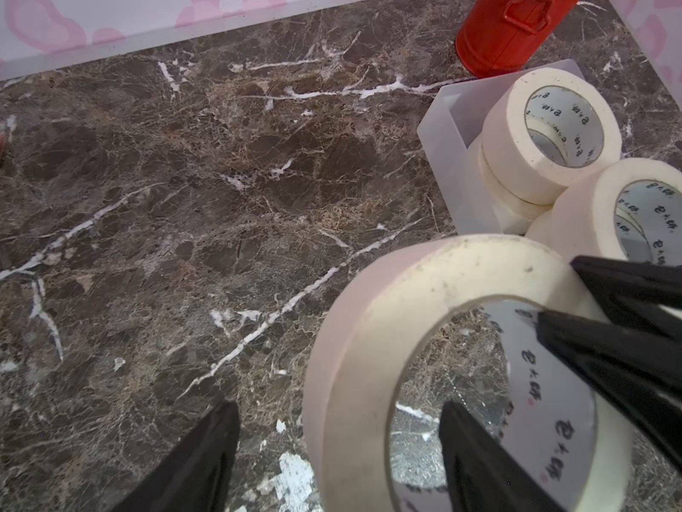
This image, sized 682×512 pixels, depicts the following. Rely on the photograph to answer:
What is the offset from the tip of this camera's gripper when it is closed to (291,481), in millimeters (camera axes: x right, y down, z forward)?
(-41, 125, 143)

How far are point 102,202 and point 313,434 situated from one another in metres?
0.296

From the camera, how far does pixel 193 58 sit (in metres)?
0.309

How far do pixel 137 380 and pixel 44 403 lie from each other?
6.7 centimetres

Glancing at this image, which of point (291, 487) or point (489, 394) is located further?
point (489, 394)

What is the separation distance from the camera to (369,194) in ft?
0.999

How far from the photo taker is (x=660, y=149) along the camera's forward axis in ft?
1.242

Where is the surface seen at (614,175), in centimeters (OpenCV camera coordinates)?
(20.1, -5.5, 21.1)

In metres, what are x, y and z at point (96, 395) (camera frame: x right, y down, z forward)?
(-0.198, 0.106, 0.232)

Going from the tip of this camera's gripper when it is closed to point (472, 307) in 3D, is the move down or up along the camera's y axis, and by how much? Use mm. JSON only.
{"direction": "up", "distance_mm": 36}

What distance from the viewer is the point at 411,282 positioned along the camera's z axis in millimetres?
81

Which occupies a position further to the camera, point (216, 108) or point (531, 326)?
point (216, 108)

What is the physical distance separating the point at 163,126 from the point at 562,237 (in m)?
0.375

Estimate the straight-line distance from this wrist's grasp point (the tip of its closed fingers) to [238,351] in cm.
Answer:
18.5

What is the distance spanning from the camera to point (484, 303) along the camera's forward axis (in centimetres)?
8.6

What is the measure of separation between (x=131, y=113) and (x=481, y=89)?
36.0cm

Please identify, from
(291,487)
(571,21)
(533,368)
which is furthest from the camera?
(571,21)

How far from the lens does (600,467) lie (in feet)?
0.307

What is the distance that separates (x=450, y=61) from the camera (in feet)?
1.177

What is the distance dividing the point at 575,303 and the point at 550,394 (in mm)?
36

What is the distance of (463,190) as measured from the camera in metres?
0.278

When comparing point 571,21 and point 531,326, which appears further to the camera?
point 571,21

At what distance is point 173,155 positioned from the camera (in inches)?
11.16

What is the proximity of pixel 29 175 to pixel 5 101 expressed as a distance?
0.079m

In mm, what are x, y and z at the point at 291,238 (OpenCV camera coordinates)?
(-49, -16, 282)

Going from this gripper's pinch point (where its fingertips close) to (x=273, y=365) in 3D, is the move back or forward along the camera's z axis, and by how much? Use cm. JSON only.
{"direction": "forward", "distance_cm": 16.0}

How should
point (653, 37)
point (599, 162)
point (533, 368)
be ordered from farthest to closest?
point (653, 37) → point (599, 162) → point (533, 368)
